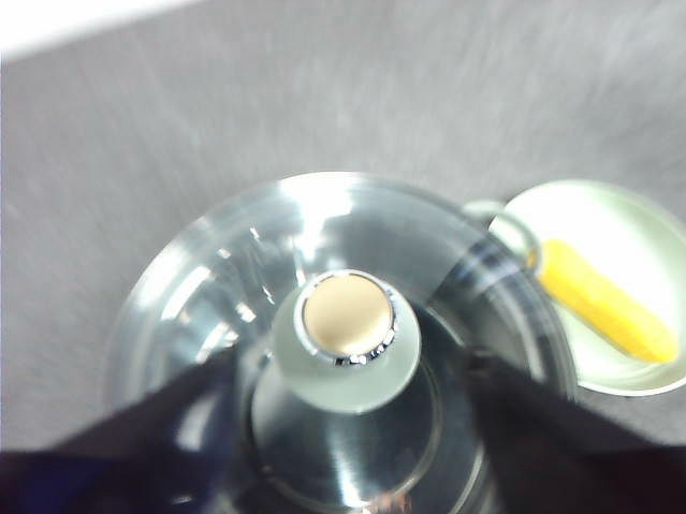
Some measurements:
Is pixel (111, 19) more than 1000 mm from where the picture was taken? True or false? False.
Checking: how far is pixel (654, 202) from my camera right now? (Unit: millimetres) 490 mm.
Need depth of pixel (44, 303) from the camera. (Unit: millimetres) 424 mm.
